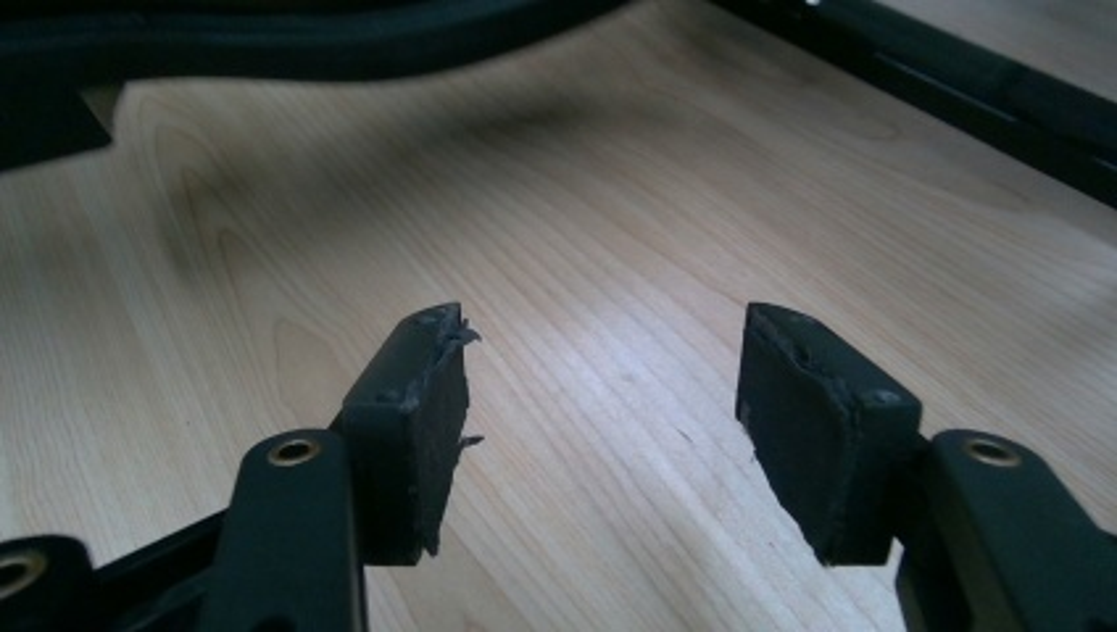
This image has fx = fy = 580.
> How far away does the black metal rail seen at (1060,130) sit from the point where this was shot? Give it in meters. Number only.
0.193
